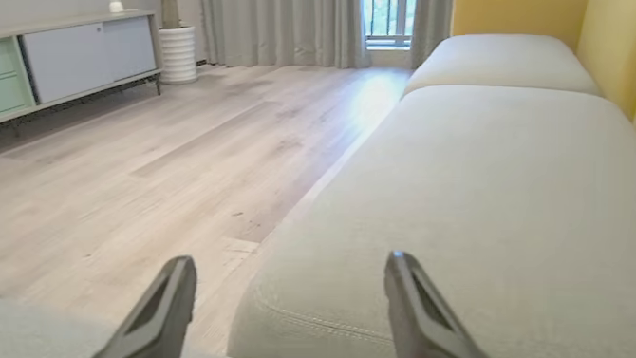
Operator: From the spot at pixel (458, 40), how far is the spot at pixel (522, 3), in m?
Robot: Approximately 0.42m.
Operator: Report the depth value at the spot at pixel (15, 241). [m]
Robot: 1.31m, roughly.
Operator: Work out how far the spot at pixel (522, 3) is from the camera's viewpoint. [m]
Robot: Roughly 2.37m.
